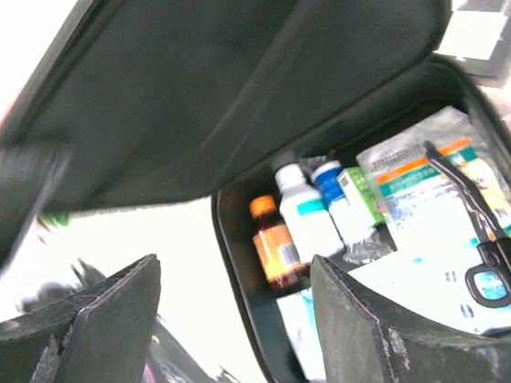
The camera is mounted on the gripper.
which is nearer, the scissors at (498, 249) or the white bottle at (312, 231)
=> the scissors
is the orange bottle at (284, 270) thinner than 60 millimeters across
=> yes
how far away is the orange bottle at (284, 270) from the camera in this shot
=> 36.9 centimeters
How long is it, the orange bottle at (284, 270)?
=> 10.0 centimeters
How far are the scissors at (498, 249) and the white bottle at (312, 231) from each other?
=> 15.3 centimeters
